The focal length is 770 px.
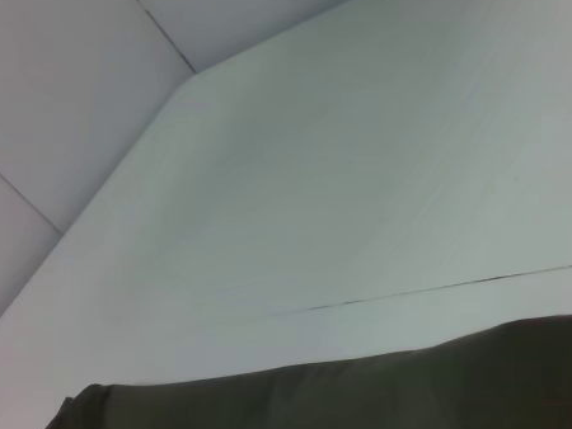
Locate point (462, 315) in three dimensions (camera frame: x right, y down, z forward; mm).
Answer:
(106, 61, 464)

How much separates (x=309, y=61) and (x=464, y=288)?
56.8cm

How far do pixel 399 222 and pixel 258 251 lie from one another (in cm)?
15.4

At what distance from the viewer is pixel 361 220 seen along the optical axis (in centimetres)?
61.9

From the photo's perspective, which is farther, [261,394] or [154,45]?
[154,45]

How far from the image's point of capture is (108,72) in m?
1.191

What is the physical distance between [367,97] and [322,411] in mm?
407

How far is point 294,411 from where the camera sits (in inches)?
19.23

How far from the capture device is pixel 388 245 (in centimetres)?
56.9

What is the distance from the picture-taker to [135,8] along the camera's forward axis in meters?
1.240

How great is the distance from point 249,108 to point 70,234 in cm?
30.5

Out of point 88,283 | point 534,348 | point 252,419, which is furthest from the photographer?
point 88,283

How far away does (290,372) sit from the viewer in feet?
1.710

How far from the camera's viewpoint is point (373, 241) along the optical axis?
58.5 cm

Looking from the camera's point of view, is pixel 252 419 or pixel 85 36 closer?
pixel 252 419

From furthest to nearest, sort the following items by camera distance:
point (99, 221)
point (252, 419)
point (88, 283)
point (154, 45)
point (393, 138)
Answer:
point (154, 45) → point (99, 221) → point (88, 283) → point (393, 138) → point (252, 419)

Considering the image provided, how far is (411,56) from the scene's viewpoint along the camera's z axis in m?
0.805

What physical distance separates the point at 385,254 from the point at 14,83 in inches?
27.90

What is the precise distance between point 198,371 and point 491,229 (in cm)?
24.9

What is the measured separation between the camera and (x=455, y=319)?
1.530 ft

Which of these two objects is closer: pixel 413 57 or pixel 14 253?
pixel 413 57

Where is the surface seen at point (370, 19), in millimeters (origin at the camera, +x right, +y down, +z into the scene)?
(107, -246, 969)

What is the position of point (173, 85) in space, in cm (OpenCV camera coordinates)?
(-18.7, -21.4, 128.3)
